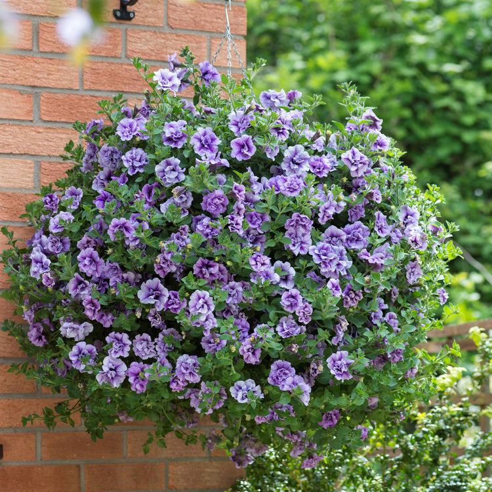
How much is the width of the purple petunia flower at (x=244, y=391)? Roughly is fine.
6cm

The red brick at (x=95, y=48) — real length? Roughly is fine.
20cm

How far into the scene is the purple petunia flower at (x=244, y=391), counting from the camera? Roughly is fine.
190cm

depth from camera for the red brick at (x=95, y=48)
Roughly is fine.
241cm

